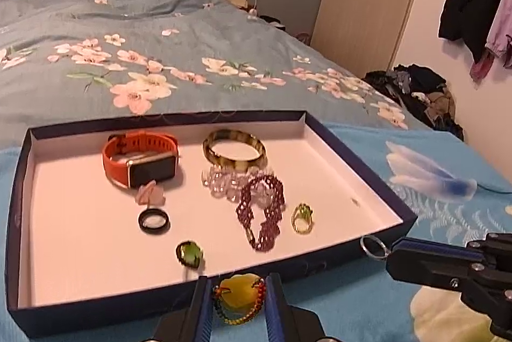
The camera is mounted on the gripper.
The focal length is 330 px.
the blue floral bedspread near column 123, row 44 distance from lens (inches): 30.4
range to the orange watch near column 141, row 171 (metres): 0.250
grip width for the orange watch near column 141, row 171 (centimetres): 6.2
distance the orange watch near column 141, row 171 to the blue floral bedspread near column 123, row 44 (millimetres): 689
